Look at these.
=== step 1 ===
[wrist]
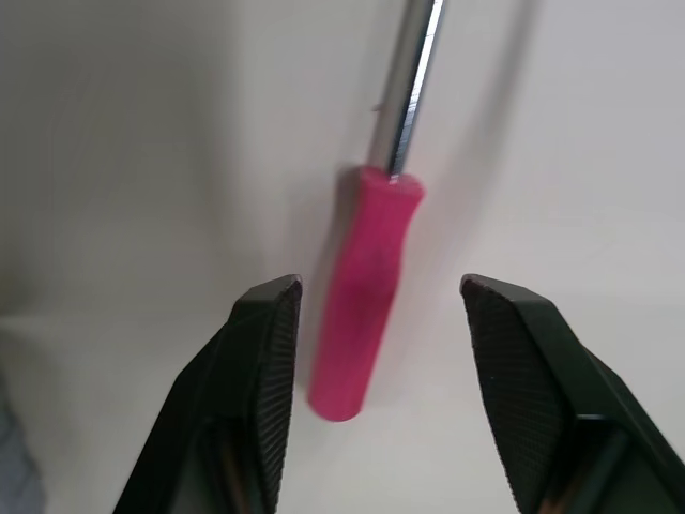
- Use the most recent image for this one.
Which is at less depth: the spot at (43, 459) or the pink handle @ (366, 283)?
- the pink handle @ (366, 283)
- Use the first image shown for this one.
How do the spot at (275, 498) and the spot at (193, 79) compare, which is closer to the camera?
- the spot at (275, 498)
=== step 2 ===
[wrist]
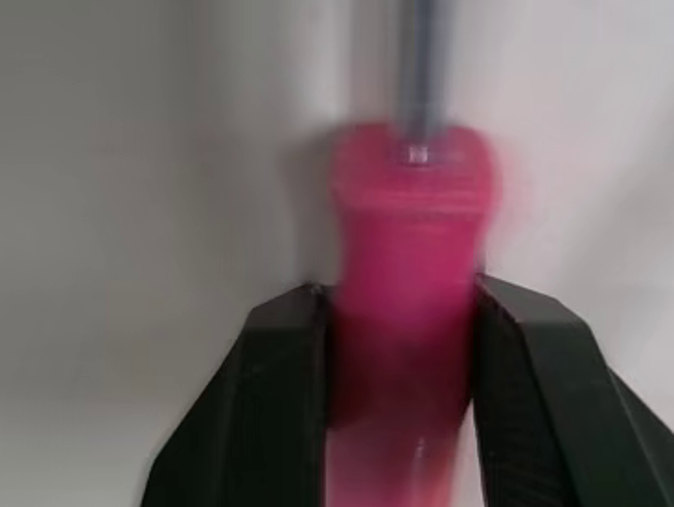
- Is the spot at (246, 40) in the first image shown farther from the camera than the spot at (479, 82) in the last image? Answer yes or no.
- yes
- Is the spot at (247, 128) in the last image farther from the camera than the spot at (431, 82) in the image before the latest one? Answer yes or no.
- no
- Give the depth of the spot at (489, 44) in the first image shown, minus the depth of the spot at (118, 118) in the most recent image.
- 0.02 meters
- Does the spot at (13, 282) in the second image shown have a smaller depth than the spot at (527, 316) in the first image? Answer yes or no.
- no
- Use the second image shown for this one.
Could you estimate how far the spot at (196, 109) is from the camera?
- 0.08 meters
